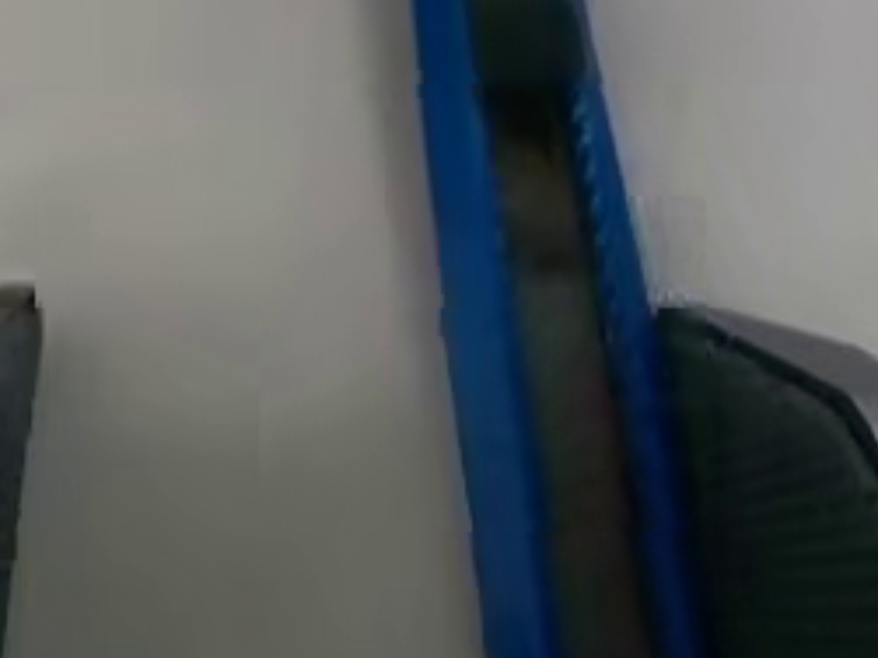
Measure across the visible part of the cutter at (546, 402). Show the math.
True span ≈ 1.5 cm
Opposite edges: (454, 419), (664, 381)
Span in the image = √((664 - 454)² + (419 - 381)²) = 213 px
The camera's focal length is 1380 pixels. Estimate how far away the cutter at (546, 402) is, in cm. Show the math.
Depth = focal length × true span / span in the image = 1380 × 1.5 / 213 = 9.7 cm
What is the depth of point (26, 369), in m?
0.098
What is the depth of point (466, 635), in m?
0.094
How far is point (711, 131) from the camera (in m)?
0.112
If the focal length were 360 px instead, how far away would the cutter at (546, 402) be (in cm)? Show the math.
Depth = focal length × true span / span in the image = 360 × 1.5 / 213 = 2.5 cm
